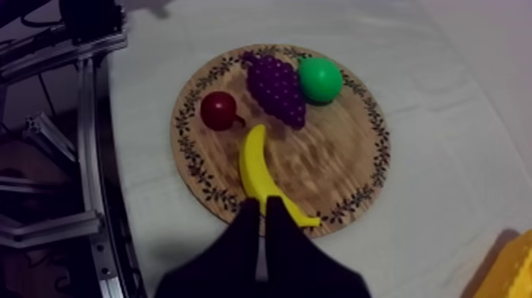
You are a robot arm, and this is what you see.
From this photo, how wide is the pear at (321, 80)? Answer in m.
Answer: Best guess: 0.059 meters.
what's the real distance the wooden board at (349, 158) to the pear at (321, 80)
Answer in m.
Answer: Approximately 0.113 meters.
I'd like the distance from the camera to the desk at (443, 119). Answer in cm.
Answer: Roughly 47.4 centimeters from the viewpoint.
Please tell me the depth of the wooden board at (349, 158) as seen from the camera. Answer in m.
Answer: Around 0.408 meters.
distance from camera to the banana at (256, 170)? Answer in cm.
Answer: Maybe 34.5 centimeters.
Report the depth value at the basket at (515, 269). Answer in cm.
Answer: Close to 27.8 centimeters.
